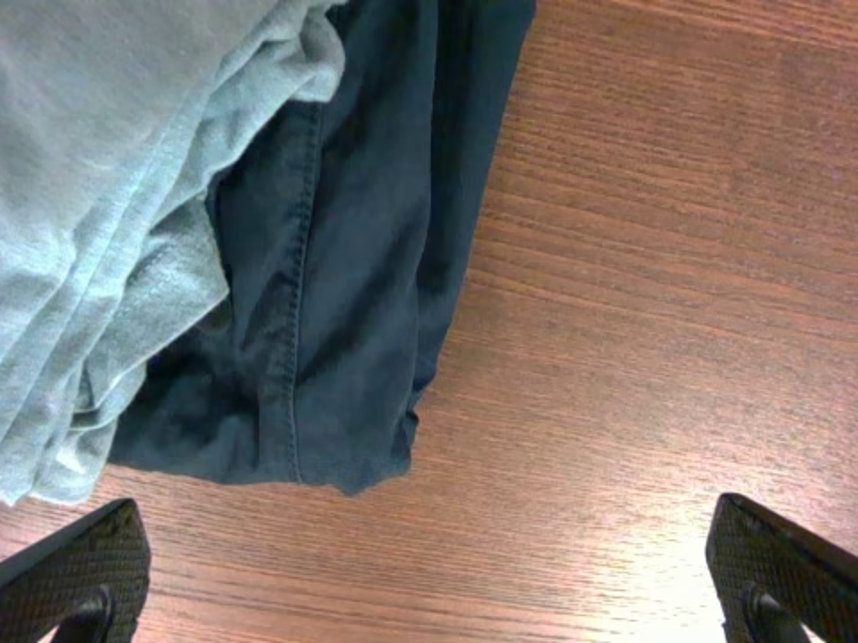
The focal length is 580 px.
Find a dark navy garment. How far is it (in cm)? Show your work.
Pixel: (277, 399)
Edges: (211, 199), (463, 272)
Span in the image = √((463 − 211)² + (272 − 199)²) = 262 px
True span ≈ 8.4 cm
Depth = focal length × true span ÷ span in the image = 580 × 8.4 ÷ 262 = 18.6 cm
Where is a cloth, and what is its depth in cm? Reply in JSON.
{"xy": [59, 113], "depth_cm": 11.9}
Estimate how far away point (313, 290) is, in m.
0.18
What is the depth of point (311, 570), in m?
0.25
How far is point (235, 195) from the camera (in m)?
0.17
